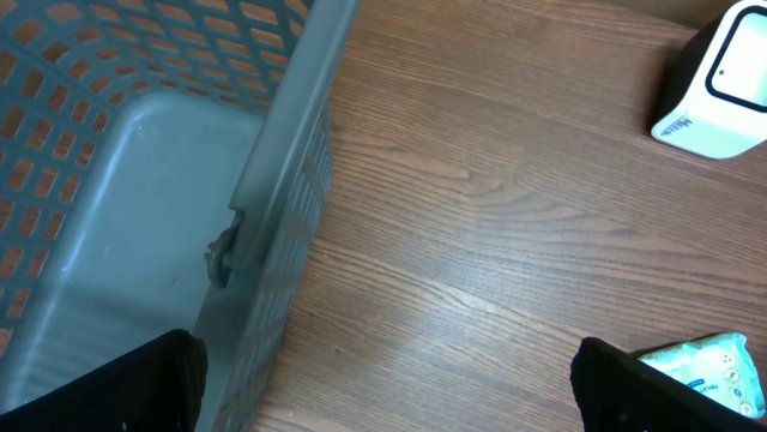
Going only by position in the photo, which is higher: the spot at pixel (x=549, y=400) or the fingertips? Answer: In the photo, the fingertips appear higher than the spot at pixel (x=549, y=400).
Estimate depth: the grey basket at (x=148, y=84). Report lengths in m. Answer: Close to 0.388 meters.
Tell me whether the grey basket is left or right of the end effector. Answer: The answer is left.
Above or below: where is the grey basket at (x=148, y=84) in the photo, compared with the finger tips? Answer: In the photo, the grey basket at (x=148, y=84) is above the finger tips.
